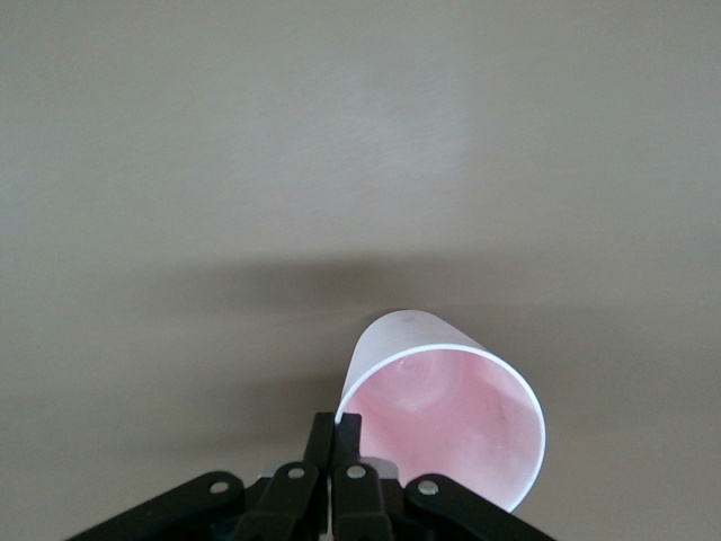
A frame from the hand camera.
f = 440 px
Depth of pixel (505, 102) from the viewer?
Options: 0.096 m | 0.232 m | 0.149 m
0.232 m
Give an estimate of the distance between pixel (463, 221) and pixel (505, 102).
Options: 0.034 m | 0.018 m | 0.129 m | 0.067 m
0.067 m
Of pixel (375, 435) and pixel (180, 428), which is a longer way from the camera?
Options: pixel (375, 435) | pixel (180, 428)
pixel (180, 428)
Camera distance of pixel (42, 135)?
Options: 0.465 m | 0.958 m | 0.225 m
0.225 m
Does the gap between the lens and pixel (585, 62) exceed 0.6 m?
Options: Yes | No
No
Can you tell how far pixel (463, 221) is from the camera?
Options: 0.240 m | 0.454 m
0.240 m
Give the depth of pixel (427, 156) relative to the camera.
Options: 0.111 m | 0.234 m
0.234 m
